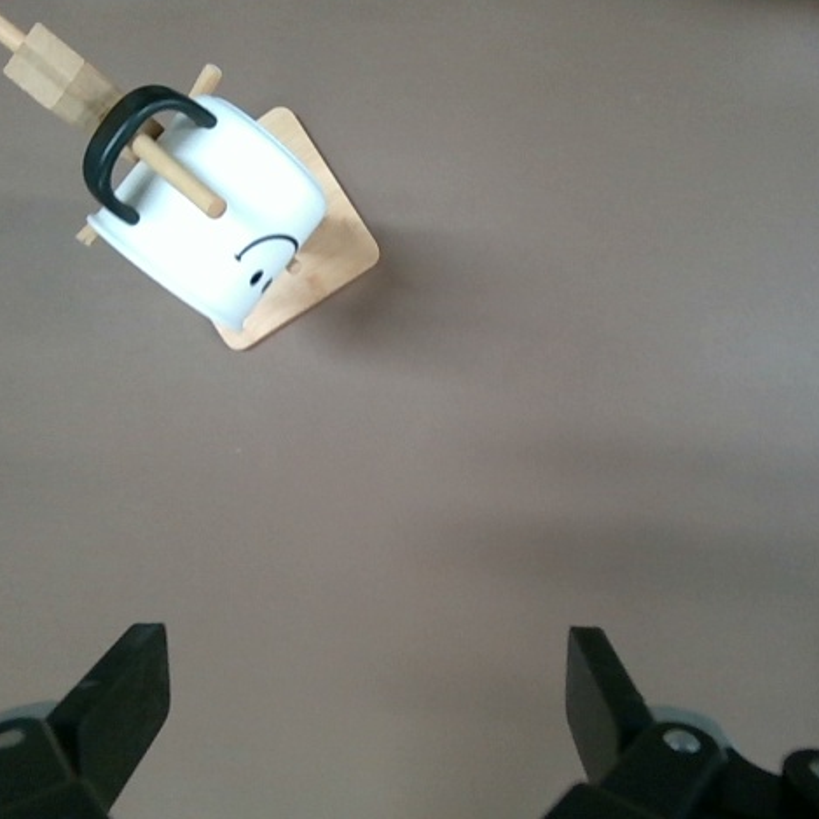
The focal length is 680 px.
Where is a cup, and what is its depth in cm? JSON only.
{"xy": [217, 264], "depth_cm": 32.5}
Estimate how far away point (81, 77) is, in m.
0.274
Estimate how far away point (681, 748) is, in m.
0.102
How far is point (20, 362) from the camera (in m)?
0.626
